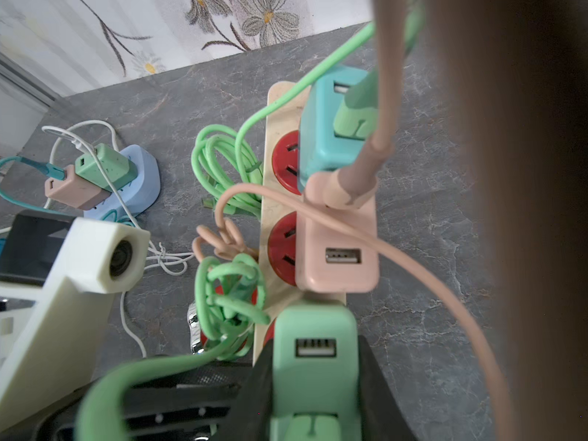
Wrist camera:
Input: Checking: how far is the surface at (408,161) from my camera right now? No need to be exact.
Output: 247 mm.
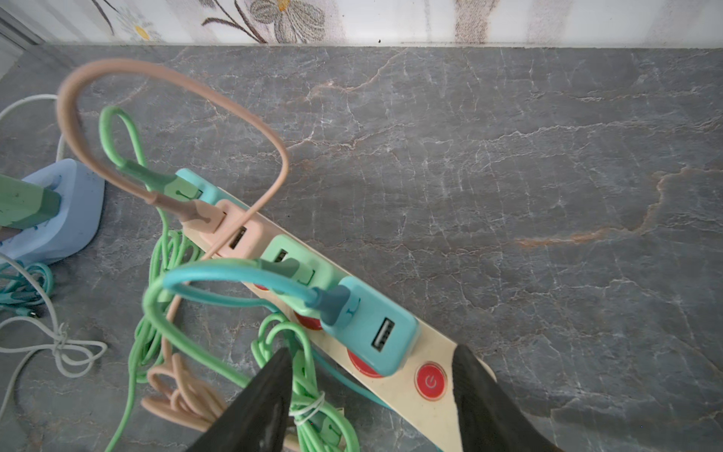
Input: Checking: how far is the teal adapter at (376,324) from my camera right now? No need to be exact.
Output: 108 mm.
